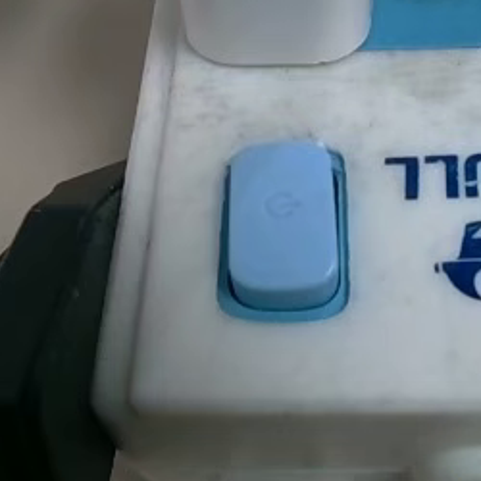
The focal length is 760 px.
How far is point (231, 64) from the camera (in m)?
0.090
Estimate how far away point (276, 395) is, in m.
0.068
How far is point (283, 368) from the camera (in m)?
0.069
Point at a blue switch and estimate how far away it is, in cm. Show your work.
Location: (281, 231)
Endpoints: (282, 143), (282, 310)
Span in the image = 310 − 143 = 167 px
Actual span ≈ 1.7 cm
Distance = focal length × actual span ÷ span in the image = 760 × 1.7 ÷ 167 = 7.7 cm
